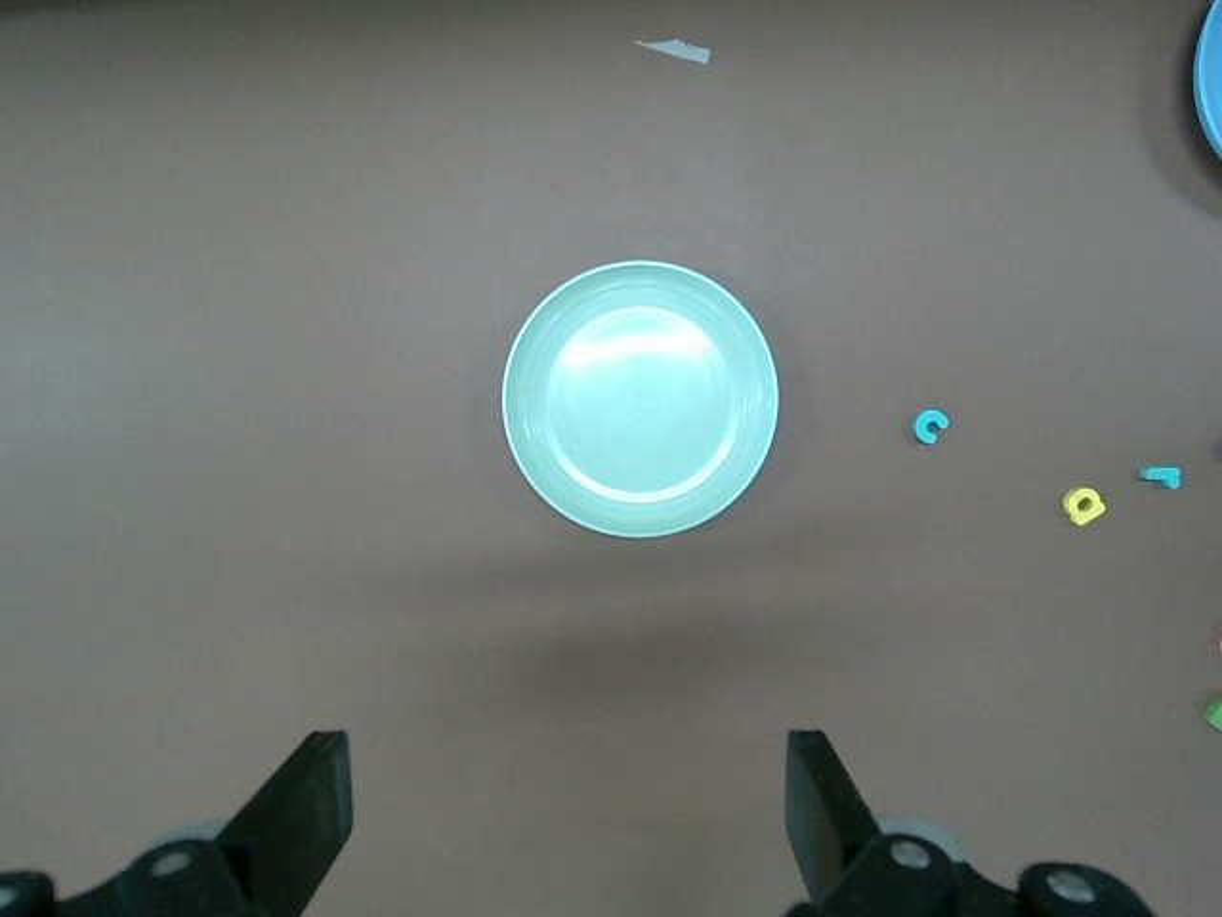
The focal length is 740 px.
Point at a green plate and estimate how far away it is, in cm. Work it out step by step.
Location: (640, 400)
Opposite edges: (501, 401), (778, 401)
Apparent span = 778 - 501 = 277 px
True span ≈ 19.9 cm
Distance from the camera = focal length · true span / apparent span = 740 · 19.9 / 277 = 53.2 cm
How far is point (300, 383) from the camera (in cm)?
55.9
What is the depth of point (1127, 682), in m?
0.567
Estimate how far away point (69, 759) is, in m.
0.589
